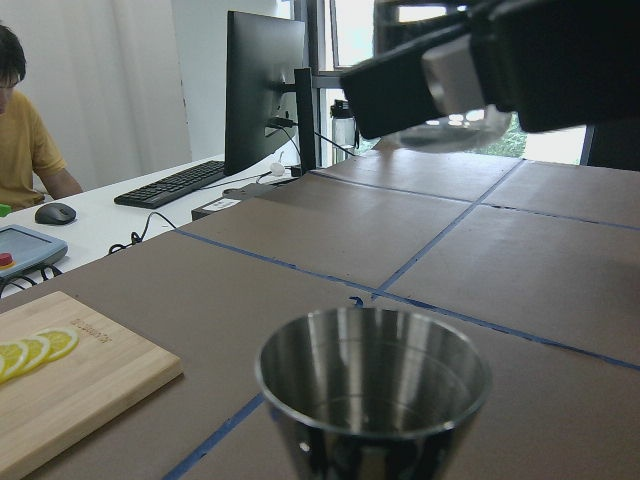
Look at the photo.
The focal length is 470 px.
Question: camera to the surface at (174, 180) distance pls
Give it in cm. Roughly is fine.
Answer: about 140 cm

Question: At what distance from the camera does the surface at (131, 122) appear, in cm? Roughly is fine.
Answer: about 250 cm

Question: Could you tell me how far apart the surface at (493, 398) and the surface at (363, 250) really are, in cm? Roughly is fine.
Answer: about 33 cm

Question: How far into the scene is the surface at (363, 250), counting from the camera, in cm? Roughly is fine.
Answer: about 71 cm

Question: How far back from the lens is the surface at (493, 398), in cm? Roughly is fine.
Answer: about 41 cm

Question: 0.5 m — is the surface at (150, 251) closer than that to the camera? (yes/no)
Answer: no

